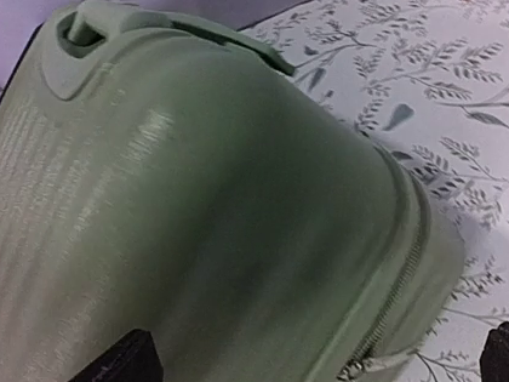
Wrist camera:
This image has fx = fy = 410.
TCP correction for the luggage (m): left: 0.049, up: 0.024
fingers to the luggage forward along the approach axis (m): 0.040
